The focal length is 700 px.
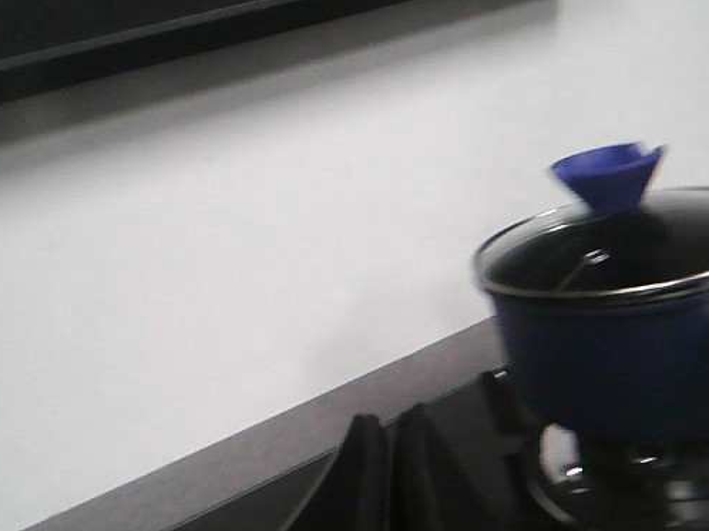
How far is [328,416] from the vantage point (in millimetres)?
582

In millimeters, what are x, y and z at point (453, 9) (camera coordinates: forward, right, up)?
(604, 85, 221)

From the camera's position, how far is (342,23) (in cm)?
56.1

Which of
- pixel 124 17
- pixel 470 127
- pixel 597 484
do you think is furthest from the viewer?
pixel 470 127

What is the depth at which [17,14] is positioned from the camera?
0.432 m

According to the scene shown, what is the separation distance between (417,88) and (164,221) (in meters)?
0.239

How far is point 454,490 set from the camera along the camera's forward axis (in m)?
0.083

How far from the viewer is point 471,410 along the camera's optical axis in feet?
1.732

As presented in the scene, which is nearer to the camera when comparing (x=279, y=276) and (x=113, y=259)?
(x=113, y=259)

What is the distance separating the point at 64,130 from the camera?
49.7cm

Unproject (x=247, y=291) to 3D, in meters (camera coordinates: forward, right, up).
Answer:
(0.572, -0.087, -0.021)

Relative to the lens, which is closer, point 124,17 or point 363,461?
point 363,461

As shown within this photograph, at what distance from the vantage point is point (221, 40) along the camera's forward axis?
1.555ft

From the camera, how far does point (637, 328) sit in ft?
1.046

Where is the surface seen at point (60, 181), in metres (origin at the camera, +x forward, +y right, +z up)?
(0.502, -0.204, 0.058)

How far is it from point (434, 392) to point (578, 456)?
0.610ft

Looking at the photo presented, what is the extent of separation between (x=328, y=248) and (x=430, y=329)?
5.27 inches

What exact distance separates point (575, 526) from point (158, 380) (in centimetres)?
33.2

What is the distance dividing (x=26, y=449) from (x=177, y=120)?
0.873 ft

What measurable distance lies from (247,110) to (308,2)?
0.327 feet

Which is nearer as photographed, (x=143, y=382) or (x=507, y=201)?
(x=143, y=382)

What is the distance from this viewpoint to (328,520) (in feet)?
0.251

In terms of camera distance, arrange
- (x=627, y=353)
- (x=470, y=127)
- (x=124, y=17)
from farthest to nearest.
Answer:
(x=470, y=127) → (x=124, y=17) → (x=627, y=353)
